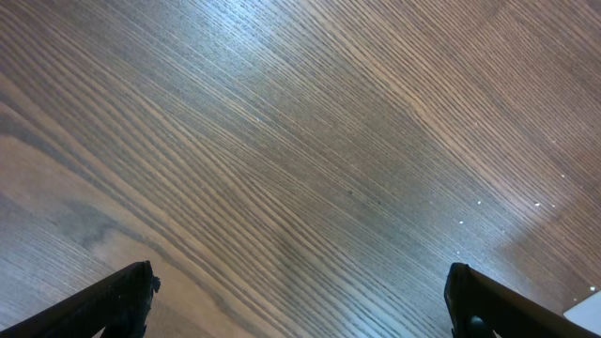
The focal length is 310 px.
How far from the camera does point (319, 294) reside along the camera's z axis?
28.2 centimetres

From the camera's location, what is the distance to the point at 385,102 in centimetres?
23.8

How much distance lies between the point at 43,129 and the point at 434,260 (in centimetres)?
35.3

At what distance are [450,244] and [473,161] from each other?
75 mm

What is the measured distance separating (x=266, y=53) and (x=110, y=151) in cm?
15.4

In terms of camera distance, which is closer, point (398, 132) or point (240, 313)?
point (398, 132)

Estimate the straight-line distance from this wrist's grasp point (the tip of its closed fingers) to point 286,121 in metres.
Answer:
0.17

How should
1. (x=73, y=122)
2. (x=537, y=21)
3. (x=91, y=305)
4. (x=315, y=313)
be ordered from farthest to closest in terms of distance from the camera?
(x=315, y=313)
(x=73, y=122)
(x=537, y=21)
(x=91, y=305)

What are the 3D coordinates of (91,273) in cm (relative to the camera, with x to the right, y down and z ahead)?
(-19.8, 9.8, 28.4)

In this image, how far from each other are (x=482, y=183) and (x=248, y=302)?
0.23 meters

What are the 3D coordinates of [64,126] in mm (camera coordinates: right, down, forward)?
(-197, -36, 250)

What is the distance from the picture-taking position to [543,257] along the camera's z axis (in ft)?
0.87

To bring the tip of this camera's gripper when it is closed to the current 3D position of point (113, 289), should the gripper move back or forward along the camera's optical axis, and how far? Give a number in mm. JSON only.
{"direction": "back", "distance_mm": 19}

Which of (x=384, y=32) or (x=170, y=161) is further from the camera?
(x=170, y=161)

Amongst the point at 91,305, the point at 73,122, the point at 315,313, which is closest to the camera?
the point at 91,305

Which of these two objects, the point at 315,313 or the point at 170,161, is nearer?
the point at 170,161

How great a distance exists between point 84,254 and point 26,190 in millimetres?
74

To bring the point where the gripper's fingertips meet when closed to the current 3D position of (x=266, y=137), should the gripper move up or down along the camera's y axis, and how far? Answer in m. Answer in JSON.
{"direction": "up", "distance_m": 0.060}

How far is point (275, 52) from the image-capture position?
0.758ft

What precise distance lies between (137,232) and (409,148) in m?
0.25

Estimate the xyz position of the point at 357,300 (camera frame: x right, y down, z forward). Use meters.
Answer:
(0.052, 0.122, 0.282)

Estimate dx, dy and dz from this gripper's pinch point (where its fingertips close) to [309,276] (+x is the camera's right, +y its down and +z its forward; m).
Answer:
(0.008, 0.063, 0.182)

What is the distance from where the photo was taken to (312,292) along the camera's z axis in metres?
0.28

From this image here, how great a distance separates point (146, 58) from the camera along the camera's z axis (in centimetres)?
23.5

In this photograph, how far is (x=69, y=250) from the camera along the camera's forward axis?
0.28 metres

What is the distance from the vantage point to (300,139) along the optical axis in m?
0.25

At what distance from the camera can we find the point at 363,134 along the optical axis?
24.4 cm
